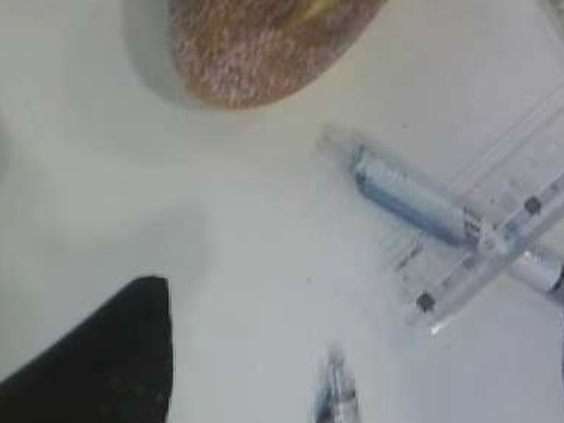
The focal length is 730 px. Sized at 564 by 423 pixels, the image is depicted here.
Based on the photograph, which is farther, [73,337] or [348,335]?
[348,335]

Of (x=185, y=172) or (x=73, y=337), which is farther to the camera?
(x=185, y=172)

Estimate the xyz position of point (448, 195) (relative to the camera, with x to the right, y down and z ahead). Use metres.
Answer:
(0.060, -0.006, 0.262)

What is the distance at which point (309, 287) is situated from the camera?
10.50 inches

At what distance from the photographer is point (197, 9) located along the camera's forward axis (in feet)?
0.689

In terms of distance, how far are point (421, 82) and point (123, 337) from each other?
0.600 ft

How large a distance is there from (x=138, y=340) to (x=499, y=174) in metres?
0.184

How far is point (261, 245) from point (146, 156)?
51mm

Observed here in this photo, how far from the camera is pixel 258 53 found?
8.55 inches

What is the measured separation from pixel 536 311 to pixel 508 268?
0.064 ft

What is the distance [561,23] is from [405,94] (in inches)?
2.49

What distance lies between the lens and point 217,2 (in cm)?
20.6

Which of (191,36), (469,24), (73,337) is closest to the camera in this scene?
(73,337)

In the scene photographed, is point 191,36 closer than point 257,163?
Yes

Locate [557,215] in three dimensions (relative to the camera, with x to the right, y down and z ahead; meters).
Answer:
(0.099, 0.002, 0.259)

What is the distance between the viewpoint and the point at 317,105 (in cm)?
26.1

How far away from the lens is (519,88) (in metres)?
0.257

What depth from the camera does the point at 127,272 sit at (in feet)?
0.882

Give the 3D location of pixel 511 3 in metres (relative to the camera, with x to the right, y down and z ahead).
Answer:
(0.083, -0.075, 0.254)

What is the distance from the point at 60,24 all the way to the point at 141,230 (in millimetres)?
77

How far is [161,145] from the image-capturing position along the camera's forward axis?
26.4 cm

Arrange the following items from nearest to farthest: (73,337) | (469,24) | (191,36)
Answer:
1. (73,337)
2. (191,36)
3. (469,24)

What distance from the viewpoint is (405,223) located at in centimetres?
26.3
